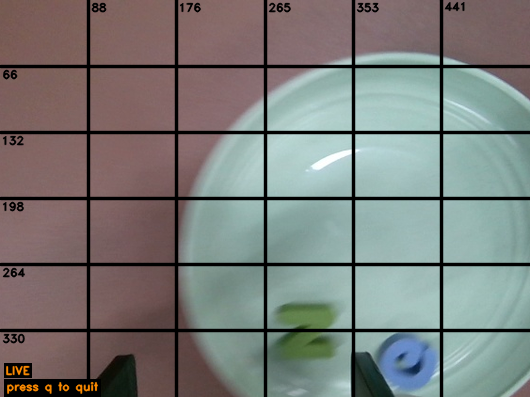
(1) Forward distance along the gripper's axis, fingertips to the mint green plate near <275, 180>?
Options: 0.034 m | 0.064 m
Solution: 0.034 m
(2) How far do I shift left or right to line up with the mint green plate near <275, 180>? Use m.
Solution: 0.015 m to the right
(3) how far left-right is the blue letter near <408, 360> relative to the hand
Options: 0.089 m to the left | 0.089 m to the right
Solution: 0.089 m to the right
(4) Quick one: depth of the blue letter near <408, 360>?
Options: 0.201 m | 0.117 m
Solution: 0.201 m
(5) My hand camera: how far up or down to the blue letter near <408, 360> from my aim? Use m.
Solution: 0.019 m down
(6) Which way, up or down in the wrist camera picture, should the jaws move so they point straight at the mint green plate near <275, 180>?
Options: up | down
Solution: up
